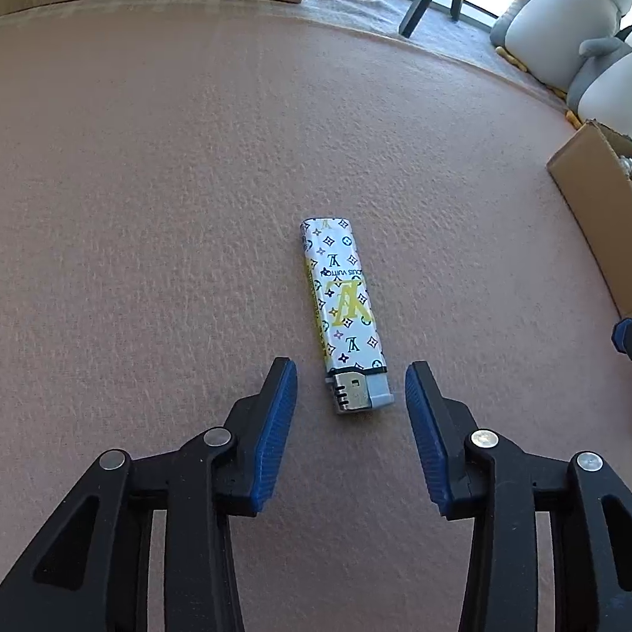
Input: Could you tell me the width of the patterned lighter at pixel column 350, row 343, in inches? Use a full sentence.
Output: The patterned lighter at pixel column 350, row 343 is approximately 0.9 in in width.
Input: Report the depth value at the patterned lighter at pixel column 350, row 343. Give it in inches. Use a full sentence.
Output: Relative to the camera, the patterned lighter at pixel column 350, row 343 sits at a depth of 5.3 in.
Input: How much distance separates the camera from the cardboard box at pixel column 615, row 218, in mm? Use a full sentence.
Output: The cardboard box at pixel column 615, row 218 is at a depth of 224 mm.
